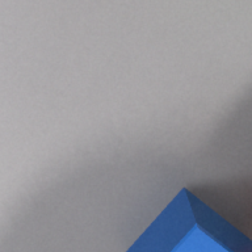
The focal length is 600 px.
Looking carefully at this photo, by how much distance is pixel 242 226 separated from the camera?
19.3cm

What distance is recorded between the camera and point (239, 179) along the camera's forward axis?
0.19 m

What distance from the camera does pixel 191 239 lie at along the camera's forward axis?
0.16m

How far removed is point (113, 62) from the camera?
0.586 feet
